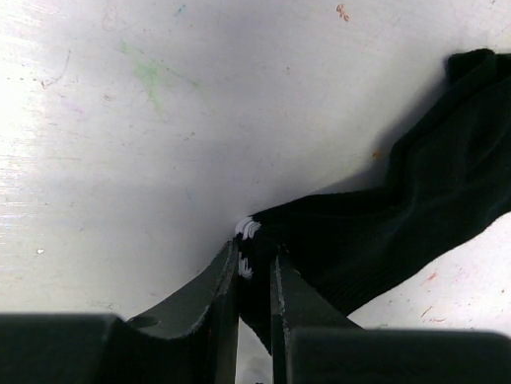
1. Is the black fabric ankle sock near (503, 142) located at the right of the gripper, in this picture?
yes
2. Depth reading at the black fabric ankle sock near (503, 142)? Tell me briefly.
The depth is 0.166 meters.
